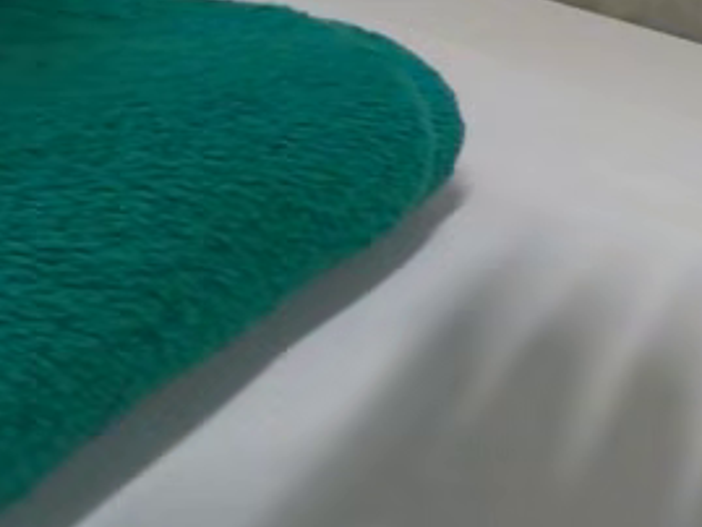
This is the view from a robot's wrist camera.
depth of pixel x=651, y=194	34.6 centimeters
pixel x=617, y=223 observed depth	32.0 centimeters
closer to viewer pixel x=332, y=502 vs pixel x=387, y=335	pixel x=332, y=502
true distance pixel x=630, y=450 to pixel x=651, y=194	14.8 centimeters
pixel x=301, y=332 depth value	23.8 centimeters
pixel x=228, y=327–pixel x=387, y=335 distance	4.4 centimeters
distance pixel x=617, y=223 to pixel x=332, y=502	16.3 centimeters
